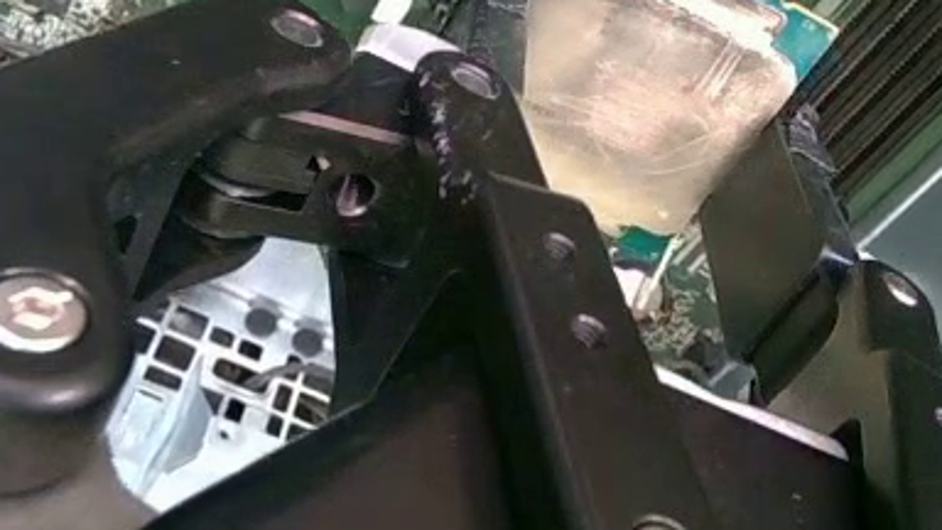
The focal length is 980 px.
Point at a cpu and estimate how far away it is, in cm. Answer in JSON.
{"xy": [653, 69], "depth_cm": 14.4}
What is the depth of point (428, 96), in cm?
10.8
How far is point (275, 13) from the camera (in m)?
0.104
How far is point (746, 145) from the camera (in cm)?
15.2
